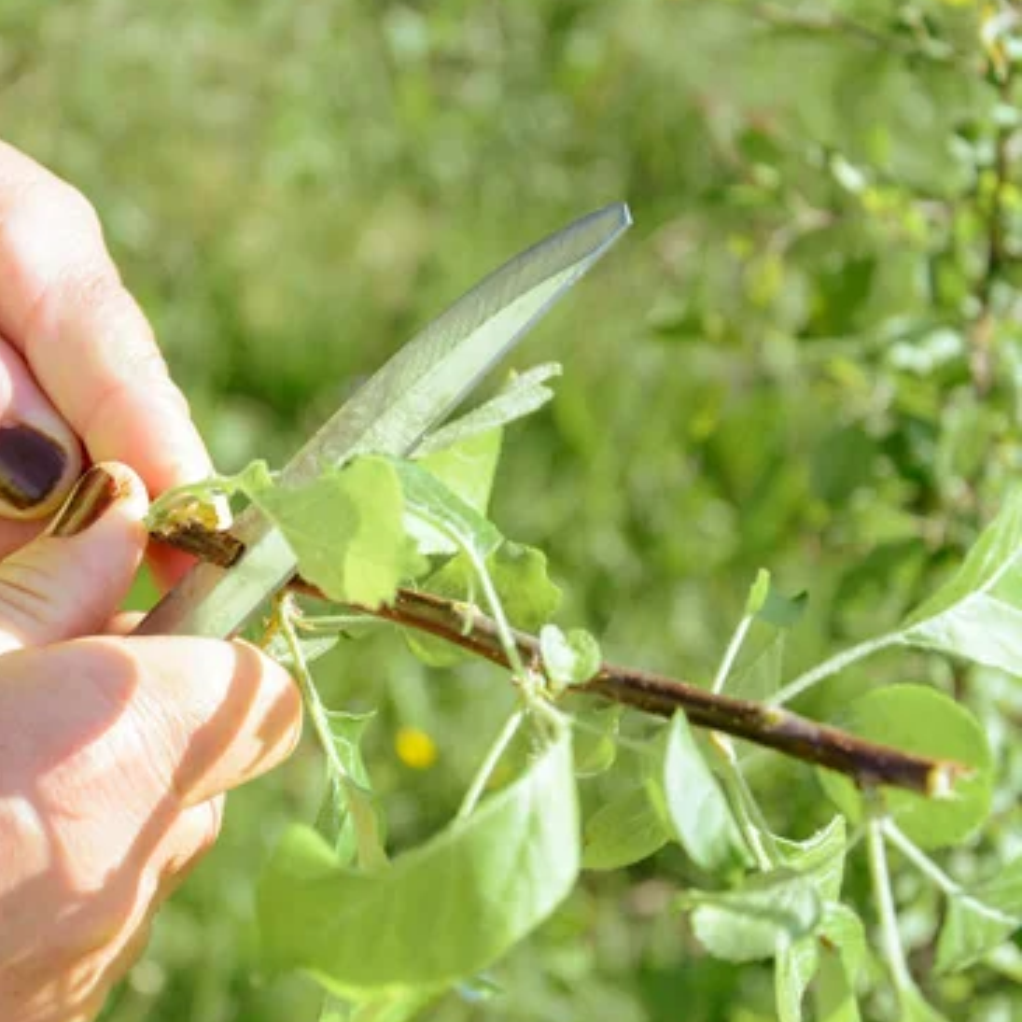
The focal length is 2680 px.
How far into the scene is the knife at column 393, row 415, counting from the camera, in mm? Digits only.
533
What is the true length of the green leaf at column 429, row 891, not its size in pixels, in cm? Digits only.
5.4
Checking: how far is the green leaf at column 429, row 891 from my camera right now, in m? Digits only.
0.436
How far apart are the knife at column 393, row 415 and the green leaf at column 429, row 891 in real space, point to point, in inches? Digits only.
5.0
